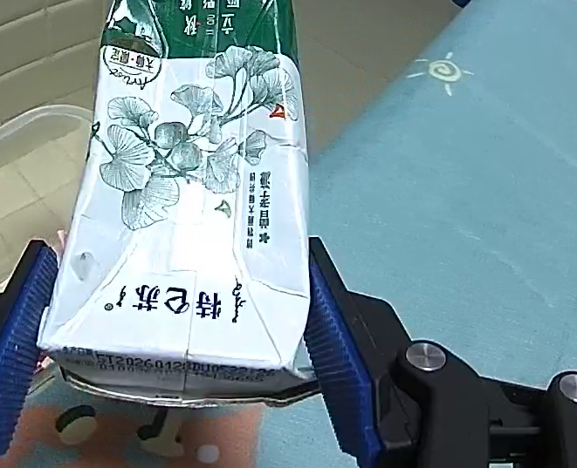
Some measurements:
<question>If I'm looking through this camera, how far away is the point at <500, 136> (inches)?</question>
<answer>12.0 inches</answer>
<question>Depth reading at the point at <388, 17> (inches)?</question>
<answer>69.4 inches</answer>
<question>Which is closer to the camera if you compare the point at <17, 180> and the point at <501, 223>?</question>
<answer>the point at <501, 223></answer>
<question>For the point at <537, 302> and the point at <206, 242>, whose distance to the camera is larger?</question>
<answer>the point at <537, 302></answer>
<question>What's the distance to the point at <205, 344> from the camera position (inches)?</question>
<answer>3.9 inches</answer>
